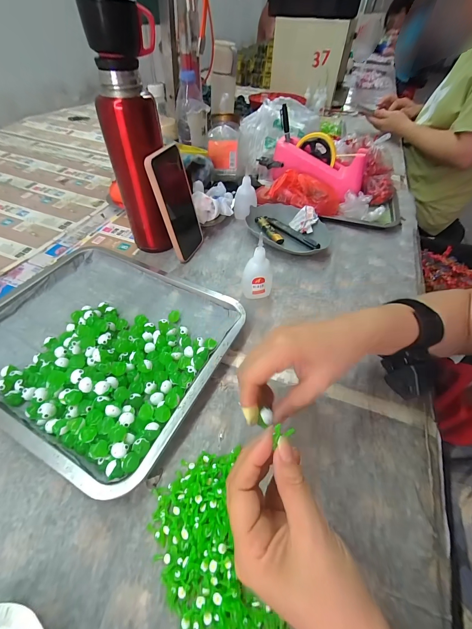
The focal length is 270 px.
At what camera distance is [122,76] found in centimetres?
31.3

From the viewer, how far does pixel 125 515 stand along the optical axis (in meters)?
0.237

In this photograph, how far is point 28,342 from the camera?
0.348 metres

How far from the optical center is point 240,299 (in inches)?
16.15

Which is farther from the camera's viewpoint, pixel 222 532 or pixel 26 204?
pixel 26 204

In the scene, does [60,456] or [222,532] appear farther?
[60,456]

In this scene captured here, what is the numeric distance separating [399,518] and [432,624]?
63 millimetres

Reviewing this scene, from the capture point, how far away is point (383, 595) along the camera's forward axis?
20.7cm

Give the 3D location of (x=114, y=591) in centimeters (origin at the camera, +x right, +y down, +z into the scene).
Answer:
(-9.2, 21.0, 20.6)

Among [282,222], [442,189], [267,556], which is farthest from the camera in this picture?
[442,189]

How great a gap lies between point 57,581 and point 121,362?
0.182 m

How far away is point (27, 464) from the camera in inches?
10.10

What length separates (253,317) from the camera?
38.7cm

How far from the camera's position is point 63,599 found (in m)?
0.203

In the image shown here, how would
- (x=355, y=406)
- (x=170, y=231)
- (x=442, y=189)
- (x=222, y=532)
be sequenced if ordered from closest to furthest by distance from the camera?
(x=222, y=532) → (x=355, y=406) → (x=170, y=231) → (x=442, y=189)

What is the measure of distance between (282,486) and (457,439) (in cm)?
104.4

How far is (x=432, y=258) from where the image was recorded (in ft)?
2.656

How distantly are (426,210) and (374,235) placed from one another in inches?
22.85

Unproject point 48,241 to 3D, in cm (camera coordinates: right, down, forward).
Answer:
(-34.1, -13.2, 49.3)

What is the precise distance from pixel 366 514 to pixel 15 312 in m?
0.475

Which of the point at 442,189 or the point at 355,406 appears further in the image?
the point at 442,189

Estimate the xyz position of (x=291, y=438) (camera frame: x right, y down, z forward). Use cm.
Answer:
(5.8, 12.9, 28.2)

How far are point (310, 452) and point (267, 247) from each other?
0.334 m
